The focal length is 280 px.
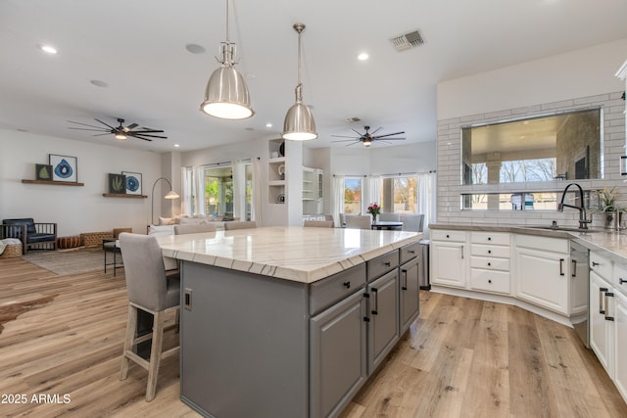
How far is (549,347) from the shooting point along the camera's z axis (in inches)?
88.0

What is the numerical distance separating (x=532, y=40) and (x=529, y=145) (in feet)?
3.74

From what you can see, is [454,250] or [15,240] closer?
[454,250]

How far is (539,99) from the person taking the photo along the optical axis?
10.5 ft

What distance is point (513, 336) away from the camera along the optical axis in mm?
2416

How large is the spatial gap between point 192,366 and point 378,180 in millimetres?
7029

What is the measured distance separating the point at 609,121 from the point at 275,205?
548 cm

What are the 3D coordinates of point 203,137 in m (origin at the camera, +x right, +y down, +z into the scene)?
(-2.71, -1.76, 6.90)

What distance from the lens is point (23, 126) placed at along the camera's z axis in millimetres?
6066

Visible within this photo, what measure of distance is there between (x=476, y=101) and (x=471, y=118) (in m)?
0.22

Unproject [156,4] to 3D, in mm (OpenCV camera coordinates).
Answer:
(-1293, -1683, 2309)

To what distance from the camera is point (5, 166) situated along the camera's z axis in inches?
253

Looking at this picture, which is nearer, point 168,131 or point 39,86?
point 39,86

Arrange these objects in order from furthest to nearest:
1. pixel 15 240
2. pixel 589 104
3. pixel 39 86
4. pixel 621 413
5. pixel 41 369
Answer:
pixel 15 240 → pixel 39 86 → pixel 589 104 → pixel 41 369 → pixel 621 413

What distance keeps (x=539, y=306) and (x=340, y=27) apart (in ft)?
11.0

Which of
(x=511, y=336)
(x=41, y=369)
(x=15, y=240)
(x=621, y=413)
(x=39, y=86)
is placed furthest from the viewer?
(x=15, y=240)

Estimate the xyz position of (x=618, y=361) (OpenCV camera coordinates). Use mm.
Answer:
(1680, 841, 1546)

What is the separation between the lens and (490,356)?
210 cm

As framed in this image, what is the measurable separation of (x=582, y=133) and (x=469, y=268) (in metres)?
1.89

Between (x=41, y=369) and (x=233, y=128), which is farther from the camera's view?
(x=233, y=128)

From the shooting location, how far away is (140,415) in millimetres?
1521

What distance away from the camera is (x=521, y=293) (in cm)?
297

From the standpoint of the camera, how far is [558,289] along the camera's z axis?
2590 millimetres
